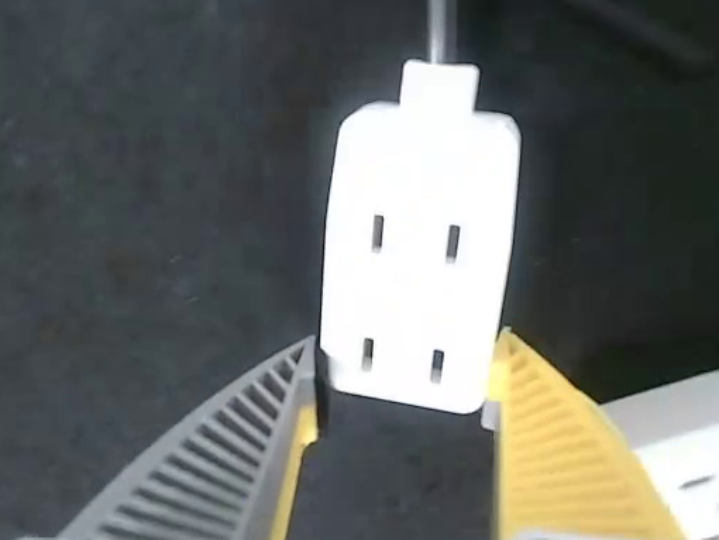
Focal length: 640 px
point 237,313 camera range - 5.0 in
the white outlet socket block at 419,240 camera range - 4.0 in
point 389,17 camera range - 4.2 in
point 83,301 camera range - 5.1 in
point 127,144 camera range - 4.6 in
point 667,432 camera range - 4.2 in
